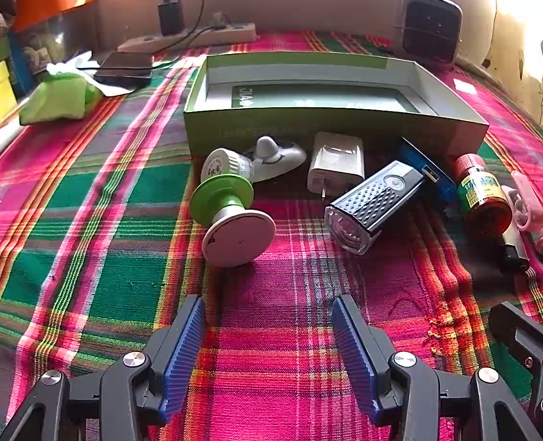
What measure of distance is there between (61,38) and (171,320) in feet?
2.01

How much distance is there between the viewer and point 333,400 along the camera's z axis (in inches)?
3.83

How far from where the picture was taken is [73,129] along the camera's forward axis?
9.92 inches

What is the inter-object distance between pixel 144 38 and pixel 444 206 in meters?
0.56

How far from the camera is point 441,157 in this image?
0.21m

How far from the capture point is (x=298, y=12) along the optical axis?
0.51m

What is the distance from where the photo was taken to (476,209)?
0.14 meters

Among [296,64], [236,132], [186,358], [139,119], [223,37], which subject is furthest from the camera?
[223,37]

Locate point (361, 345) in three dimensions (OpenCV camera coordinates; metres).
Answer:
(0.028, 0.038, 0.081)

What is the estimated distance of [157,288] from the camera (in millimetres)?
132

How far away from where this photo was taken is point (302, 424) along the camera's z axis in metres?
0.09

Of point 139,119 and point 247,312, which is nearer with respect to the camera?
point 247,312

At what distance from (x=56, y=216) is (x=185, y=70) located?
267 millimetres

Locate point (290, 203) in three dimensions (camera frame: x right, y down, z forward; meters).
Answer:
(0.011, -0.010, 0.171)

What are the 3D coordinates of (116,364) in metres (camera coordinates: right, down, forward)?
(-0.044, 0.041, 0.068)

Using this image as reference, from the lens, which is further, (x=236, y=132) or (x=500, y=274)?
(x=236, y=132)

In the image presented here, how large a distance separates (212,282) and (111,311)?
2.08 inches

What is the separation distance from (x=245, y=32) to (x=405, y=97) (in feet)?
1.02

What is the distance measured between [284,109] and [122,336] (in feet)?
0.52

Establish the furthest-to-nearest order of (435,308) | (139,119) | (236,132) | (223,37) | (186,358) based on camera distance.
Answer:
(223,37)
(139,119)
(236,132)
(435,308)
(186,358)

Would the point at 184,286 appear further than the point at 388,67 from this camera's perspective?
No

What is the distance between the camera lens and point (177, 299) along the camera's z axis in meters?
0.13

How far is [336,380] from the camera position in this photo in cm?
10.3
